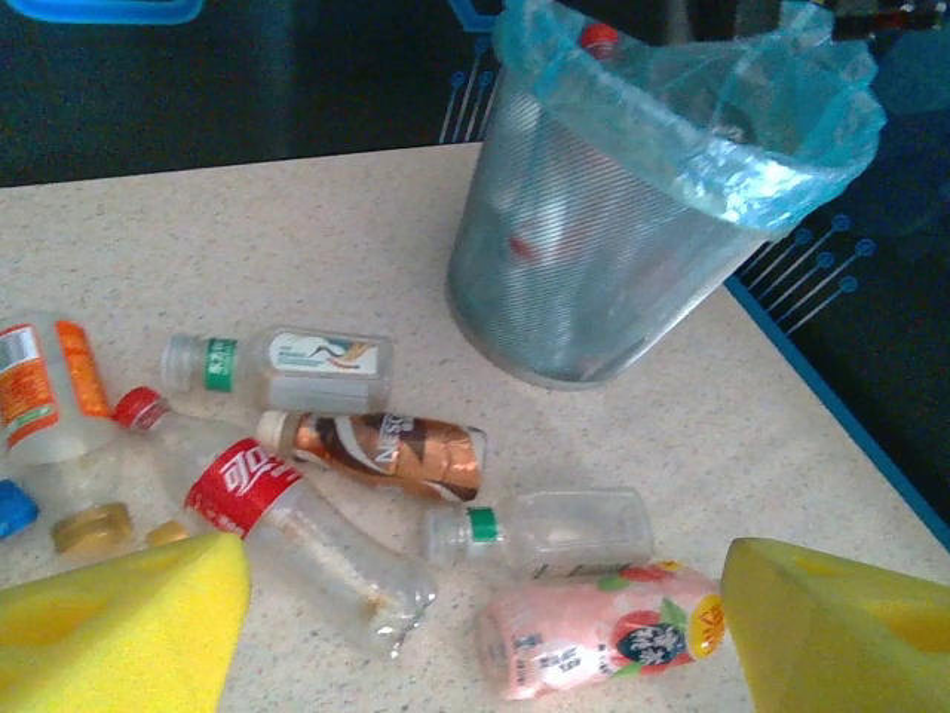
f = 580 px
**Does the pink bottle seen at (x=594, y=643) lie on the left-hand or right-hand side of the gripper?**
right

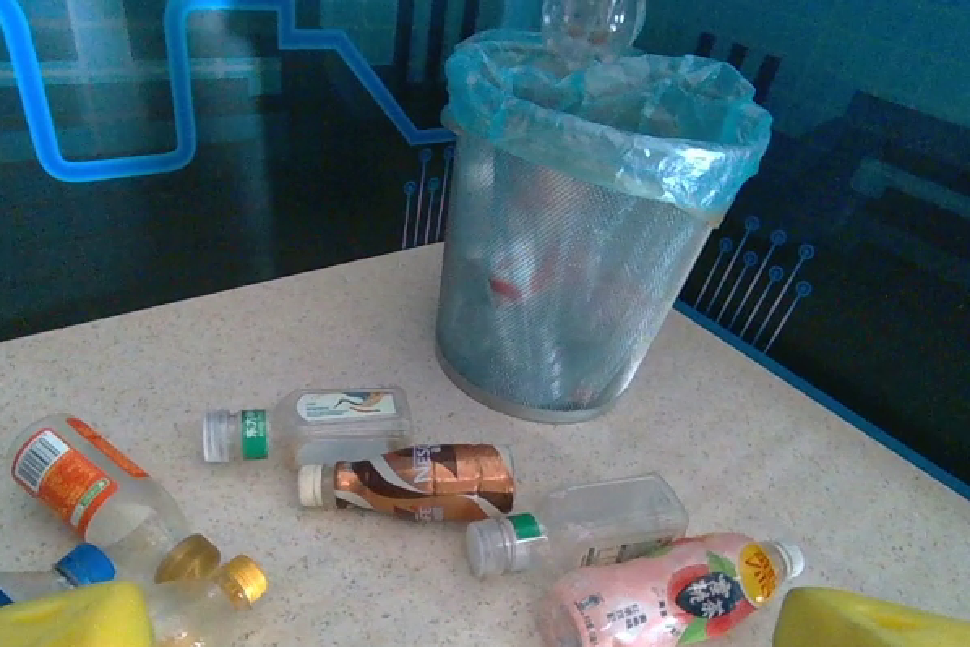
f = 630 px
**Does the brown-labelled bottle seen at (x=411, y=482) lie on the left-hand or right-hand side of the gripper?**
left

